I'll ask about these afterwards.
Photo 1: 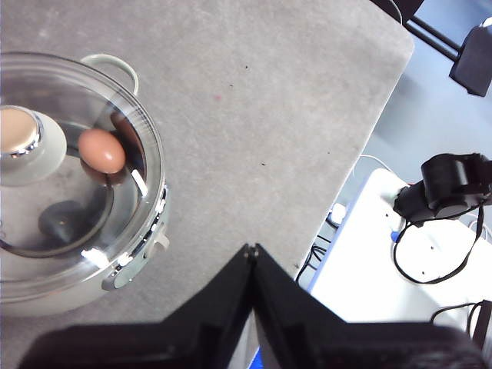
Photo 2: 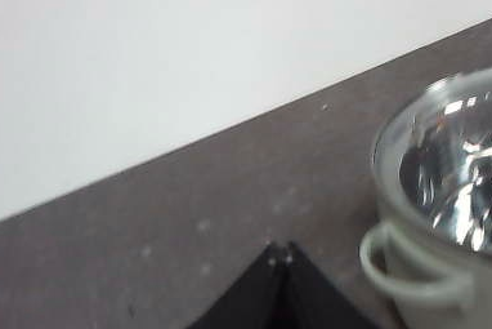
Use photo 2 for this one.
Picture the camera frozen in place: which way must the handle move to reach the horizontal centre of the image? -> left
